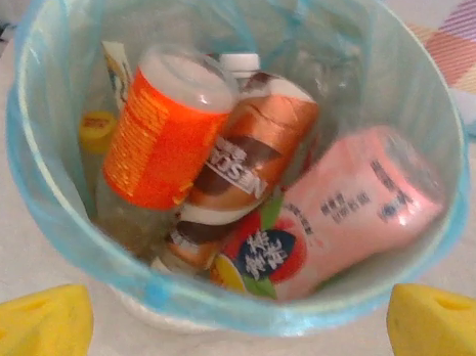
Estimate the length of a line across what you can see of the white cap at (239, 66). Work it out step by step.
Actual size ≈ 2.2 cm
Opposite edges: (239, 52), (239, 79)
Size in the image = 79 - 52 = 27 px
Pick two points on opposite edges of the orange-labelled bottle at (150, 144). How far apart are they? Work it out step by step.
Actual size ≈ 5.4 cm
Opposite edges: (117, 128), (199, 170)
Size in the image = √((199 - 117)² + (170 - 128)²) = 92 px
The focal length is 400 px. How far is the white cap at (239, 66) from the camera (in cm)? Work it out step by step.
Distance from the camera = focal length × actual size / size in the image = 400 × 2.2 / 27 = 32.6 cm
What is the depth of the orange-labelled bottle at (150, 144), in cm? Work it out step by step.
Distance from the camera = focal length × actual size / size in the image = 400 × 5.4 / 92 = 23.5 cm
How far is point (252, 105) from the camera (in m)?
0.259
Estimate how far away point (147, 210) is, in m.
0.246
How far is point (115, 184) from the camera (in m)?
0.242
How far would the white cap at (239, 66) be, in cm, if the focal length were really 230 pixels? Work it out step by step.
Distance from the camera = focal length × actual size / size in the image = 230 × 2.2 / 27 = 18.7 cm
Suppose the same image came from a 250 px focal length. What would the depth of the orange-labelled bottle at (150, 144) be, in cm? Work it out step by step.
Distance from the camera = focal length × actual size / size in the image = 250 × 5.4 / 92 = 14.7 cm
